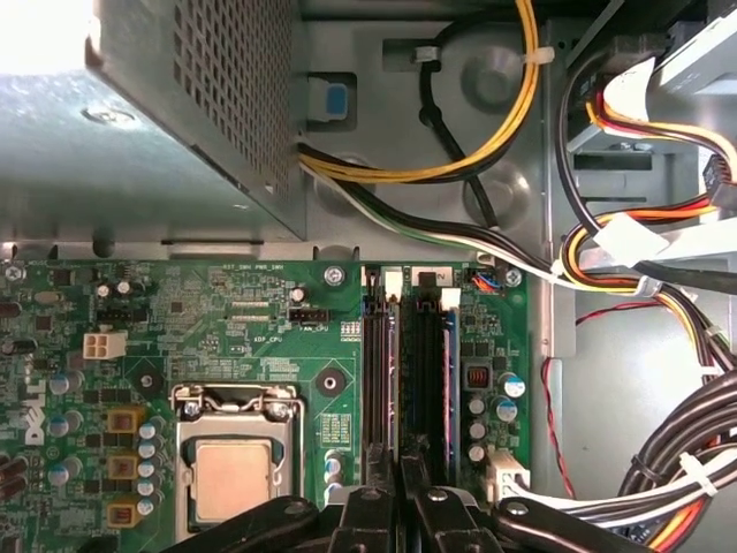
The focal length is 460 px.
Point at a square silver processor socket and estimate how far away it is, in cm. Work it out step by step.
Location: (233, 467)
Edge pixels: (194, 480), (271, 480)
Apparent size = 271 − 194 = 77 px
Actual size ≈ 3.0 cm
Depth = focal length × actual size ÷ apparent size = 460 × 3.0 ÷ 77 = 17.9 cm
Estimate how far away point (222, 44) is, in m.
0.087
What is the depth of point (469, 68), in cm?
19.9
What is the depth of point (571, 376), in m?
0.197
